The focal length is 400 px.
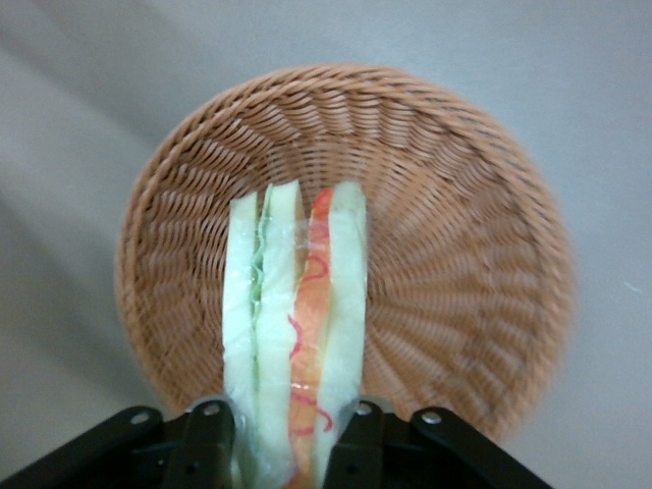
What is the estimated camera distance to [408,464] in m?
0.10

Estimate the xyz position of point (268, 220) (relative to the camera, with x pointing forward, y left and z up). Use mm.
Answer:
(134, 20, 10)

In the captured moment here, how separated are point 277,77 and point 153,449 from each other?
192 millimetres

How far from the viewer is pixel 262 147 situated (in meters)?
0.27

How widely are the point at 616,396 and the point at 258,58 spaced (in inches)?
14.55

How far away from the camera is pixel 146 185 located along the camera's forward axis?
0.25 m

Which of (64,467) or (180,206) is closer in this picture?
(64,467)

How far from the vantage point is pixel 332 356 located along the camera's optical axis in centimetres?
11.6

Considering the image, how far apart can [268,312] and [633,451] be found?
0.36 meters

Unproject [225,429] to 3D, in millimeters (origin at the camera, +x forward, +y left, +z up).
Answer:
(108, 28, -49)

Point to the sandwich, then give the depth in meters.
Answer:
(295, 326), 0.118 meters

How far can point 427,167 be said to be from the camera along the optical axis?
0.27 m

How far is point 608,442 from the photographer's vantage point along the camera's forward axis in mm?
316

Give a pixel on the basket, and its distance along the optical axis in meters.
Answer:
[458,255], 0.278 meters

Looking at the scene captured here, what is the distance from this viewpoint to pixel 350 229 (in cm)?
13.2

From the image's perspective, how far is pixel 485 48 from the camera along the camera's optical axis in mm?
256

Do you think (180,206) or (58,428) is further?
(58,428)

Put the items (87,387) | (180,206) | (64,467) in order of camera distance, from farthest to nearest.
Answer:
(87,387) → (180,206) → (64,467)

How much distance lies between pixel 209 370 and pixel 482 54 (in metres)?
0.30
